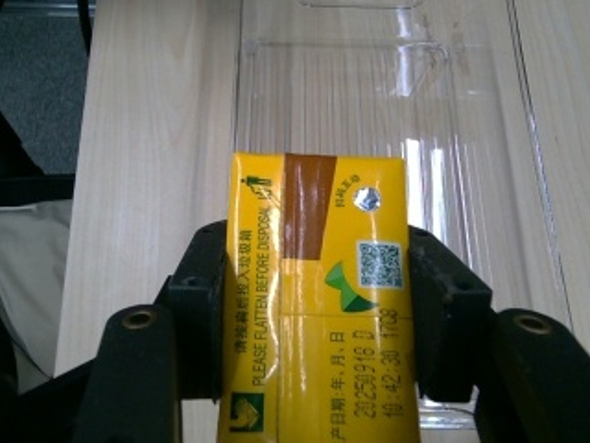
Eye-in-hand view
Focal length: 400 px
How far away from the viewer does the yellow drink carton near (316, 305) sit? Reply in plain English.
Depth: 74 mm.

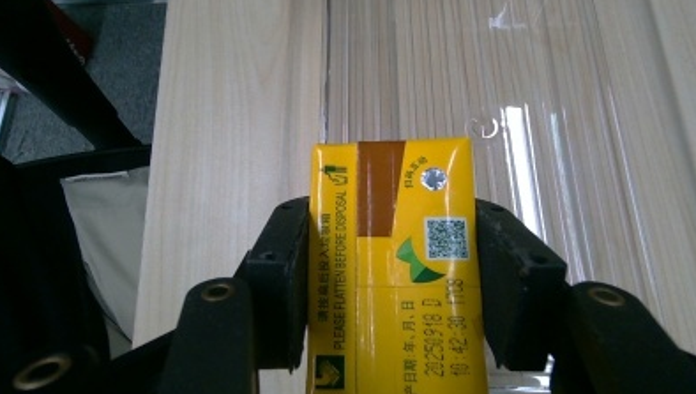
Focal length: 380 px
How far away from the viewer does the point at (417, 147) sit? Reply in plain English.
Depth: 82 mm.

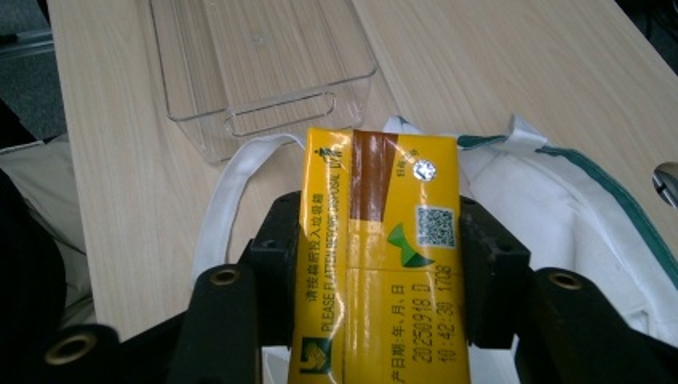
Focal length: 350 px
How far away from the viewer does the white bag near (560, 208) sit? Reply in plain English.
Depth: 265 mm.

